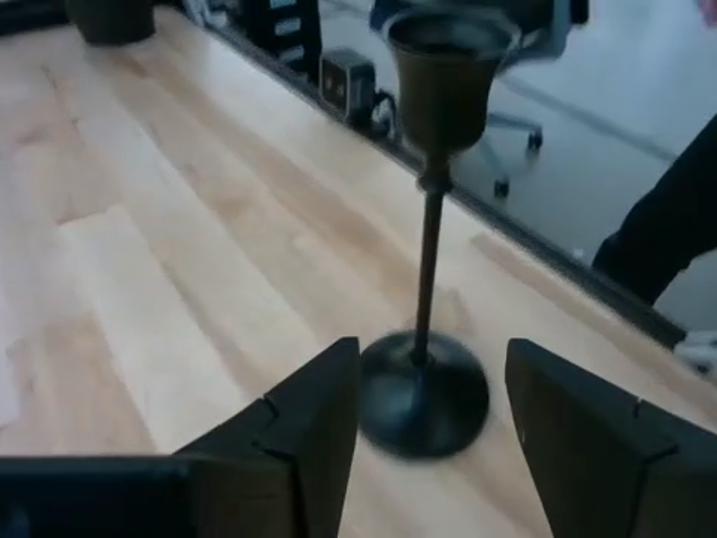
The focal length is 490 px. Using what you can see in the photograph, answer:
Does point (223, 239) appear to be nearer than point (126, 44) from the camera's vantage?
Yes

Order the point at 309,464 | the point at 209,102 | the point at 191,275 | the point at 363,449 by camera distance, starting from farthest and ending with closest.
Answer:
the point at 209,102 → the point at 191,275 → the point at 363,449 → the point at 309,464

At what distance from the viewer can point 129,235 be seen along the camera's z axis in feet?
1.067

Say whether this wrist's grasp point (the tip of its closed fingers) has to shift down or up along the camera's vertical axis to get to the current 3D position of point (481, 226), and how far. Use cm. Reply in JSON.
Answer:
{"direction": "up", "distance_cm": 4.9}

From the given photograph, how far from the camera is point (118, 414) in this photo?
0.743 feet

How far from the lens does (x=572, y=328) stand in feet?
0.845

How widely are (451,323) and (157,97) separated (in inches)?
14.97

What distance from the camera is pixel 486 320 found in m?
0.263

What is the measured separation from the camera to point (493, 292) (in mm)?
279

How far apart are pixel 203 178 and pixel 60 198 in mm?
99

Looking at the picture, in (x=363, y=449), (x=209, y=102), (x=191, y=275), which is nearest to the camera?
(x=363, y=449)

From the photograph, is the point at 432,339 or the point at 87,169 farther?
the point at 87,169

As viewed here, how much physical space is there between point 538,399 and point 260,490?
2.22 inches

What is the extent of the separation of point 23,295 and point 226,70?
13.14 inches

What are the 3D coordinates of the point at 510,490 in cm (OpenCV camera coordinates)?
(6.2, 9.1, 19.4)

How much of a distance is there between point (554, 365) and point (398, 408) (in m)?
0.134

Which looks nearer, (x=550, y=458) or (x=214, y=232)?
(x=550, y=458)

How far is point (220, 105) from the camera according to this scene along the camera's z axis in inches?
18.36

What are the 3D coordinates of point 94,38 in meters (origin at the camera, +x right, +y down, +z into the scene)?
(-0.290, -0.255, 0.553)

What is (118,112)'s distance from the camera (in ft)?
1.494

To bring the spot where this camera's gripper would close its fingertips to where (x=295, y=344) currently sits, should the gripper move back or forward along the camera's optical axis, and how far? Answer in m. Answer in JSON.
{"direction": "forward", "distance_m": 0.146}

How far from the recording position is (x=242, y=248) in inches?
12.31

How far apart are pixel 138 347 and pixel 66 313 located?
0.175 feet

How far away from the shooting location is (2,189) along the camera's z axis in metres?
0.367

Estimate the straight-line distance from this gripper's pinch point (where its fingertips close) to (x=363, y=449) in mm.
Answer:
118

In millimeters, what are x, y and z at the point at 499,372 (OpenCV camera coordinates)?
(71, 52, 237)

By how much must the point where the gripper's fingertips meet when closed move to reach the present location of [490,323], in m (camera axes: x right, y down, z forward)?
(0.055, 0.010, 0.152)
